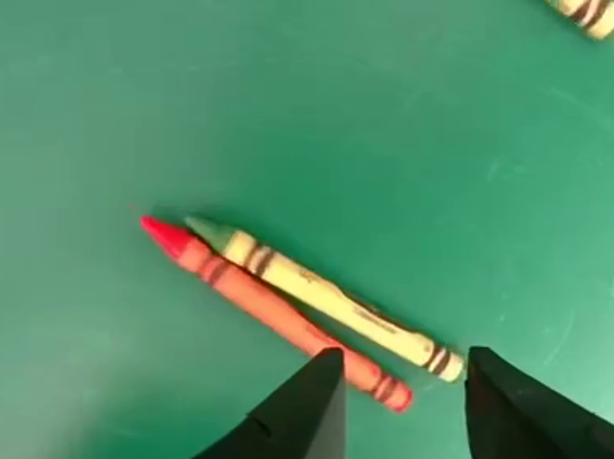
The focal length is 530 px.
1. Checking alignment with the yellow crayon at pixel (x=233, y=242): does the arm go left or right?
Left.
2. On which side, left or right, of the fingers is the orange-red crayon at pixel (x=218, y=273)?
Left.
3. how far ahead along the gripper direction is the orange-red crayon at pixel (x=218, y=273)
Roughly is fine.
4 cm.
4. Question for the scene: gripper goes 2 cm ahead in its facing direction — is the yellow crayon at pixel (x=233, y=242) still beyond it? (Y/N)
Y.
